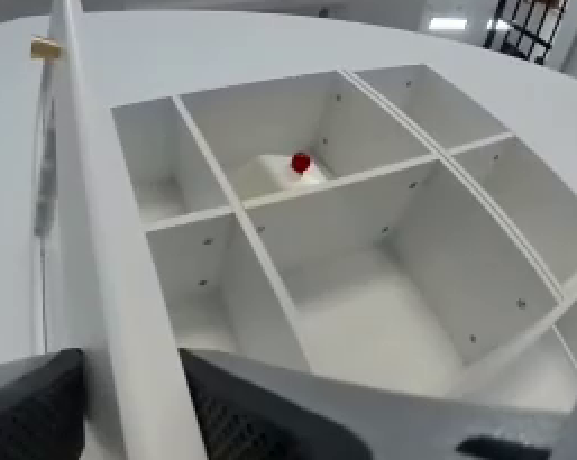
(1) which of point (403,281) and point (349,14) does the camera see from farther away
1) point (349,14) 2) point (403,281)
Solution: 1
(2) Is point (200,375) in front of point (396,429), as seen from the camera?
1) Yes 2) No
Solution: 2
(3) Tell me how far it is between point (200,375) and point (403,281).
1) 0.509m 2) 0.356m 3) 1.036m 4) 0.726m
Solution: 4
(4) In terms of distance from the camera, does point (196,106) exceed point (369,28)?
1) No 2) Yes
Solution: 1
